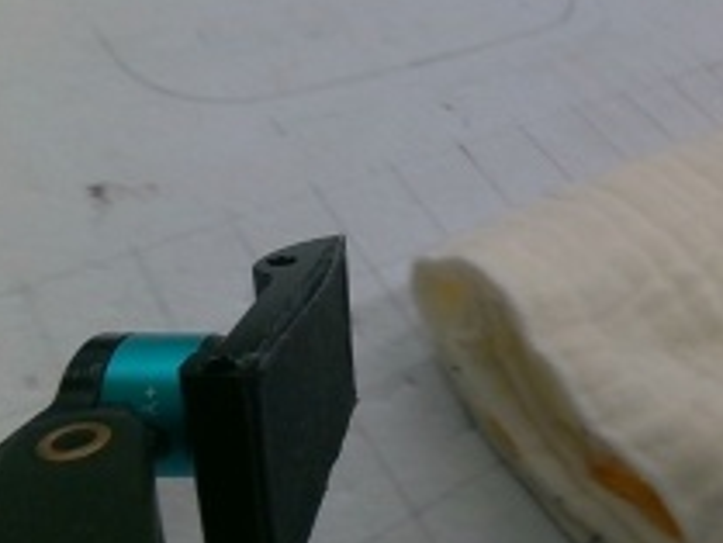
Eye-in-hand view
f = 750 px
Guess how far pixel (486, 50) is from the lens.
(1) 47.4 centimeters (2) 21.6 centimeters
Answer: 2
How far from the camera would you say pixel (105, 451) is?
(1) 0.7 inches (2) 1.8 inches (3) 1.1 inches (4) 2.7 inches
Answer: 4
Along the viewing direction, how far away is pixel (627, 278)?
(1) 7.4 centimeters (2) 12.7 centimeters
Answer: 2
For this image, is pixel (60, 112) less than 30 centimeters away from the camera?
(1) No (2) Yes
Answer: 2
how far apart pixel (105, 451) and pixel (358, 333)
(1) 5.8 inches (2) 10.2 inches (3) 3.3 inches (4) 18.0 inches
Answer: 3
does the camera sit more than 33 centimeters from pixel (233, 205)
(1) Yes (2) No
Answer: 2
